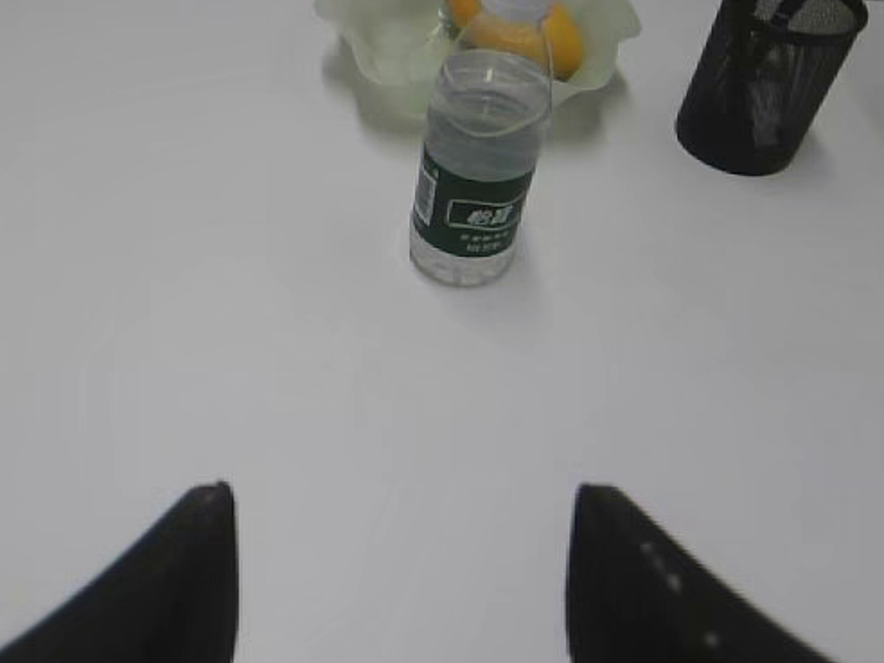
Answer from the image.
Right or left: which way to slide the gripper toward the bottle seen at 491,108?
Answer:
Right.
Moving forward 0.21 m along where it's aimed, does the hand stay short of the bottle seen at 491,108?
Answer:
Yes.
